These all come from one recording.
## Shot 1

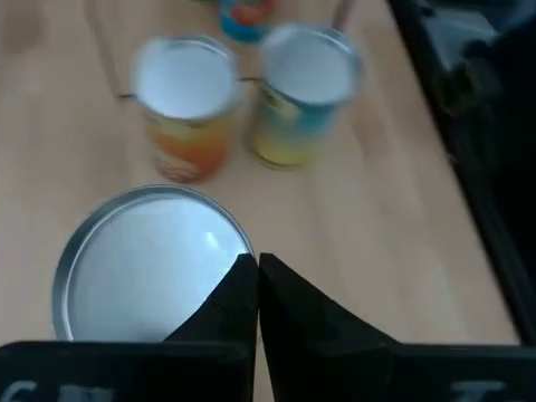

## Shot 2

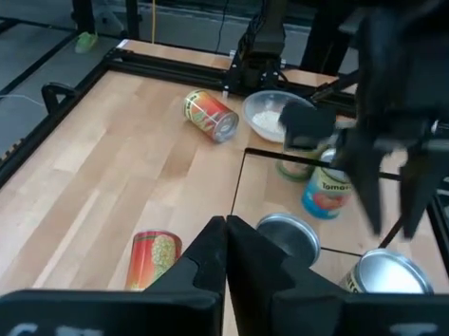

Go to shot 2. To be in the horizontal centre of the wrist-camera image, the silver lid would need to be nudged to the left.
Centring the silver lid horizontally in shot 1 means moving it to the right.
